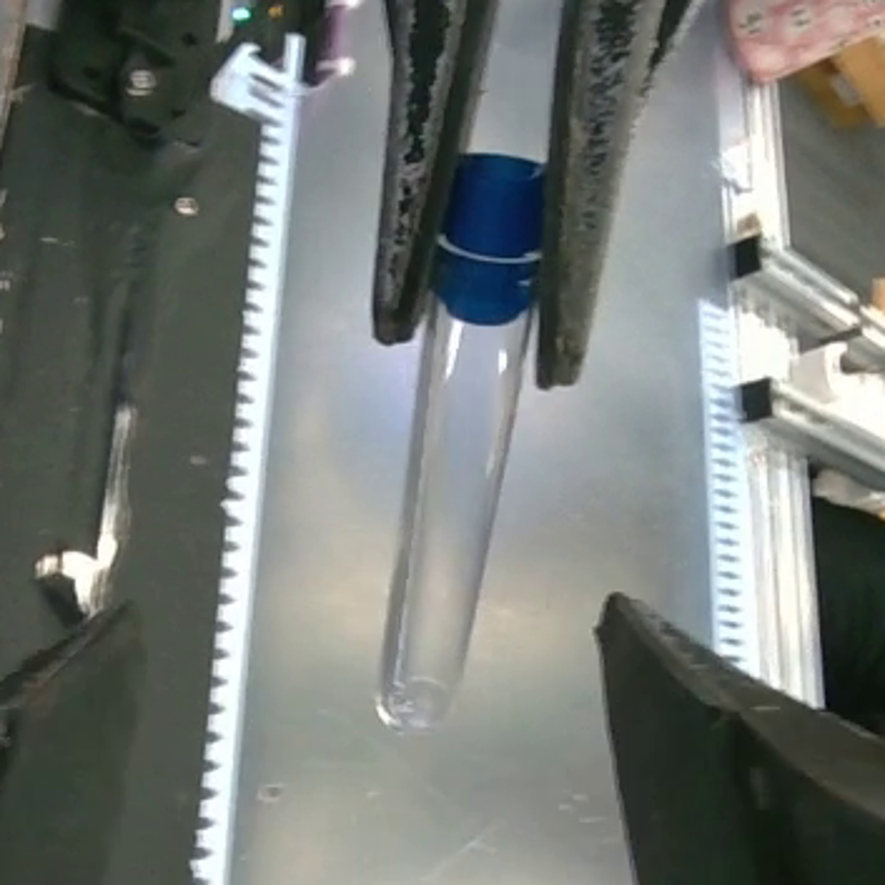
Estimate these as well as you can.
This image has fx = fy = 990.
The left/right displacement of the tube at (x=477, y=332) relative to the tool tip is 0.012m to the right.
